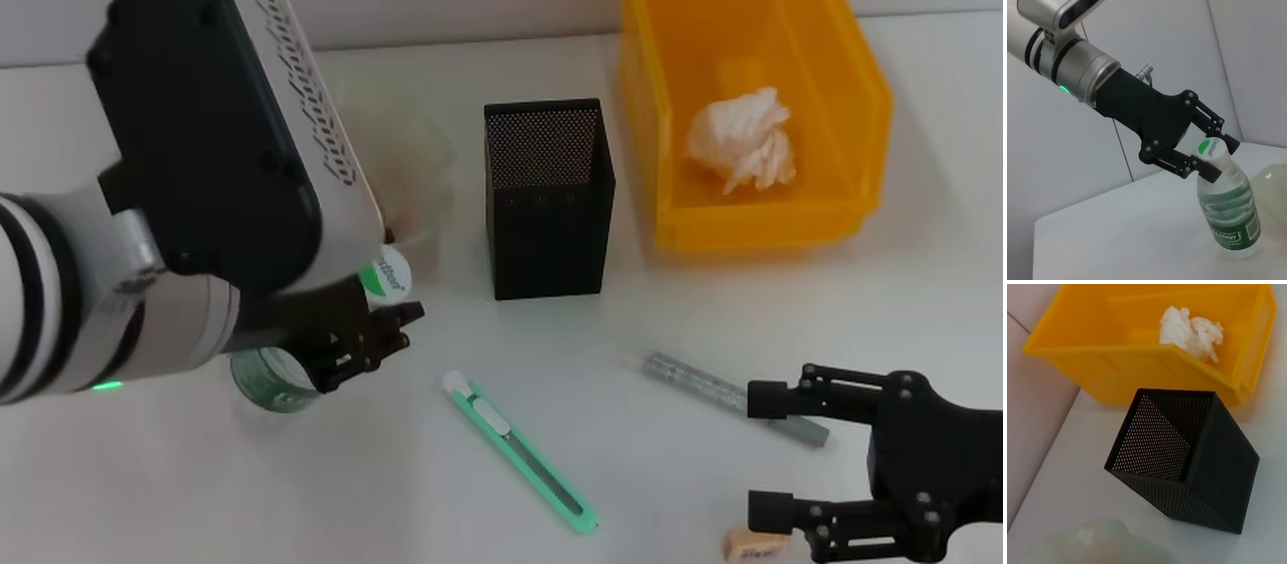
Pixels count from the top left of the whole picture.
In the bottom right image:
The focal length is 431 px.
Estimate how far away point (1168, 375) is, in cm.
39.3
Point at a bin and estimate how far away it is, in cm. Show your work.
Position in the image: (1100, 365)
Endpoints: (1045, 312), (1273, 321)
Apparent size = √((1273 − 1045)² + (321 − 312)²) = 228 px
Actual size ≈ 23.8 cm
Distance = focal length × actual size ÷ apparent size = 431 × 23.8 ÷ 228 = 45.0 cm
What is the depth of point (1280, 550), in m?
0.339
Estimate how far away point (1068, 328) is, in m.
0.482
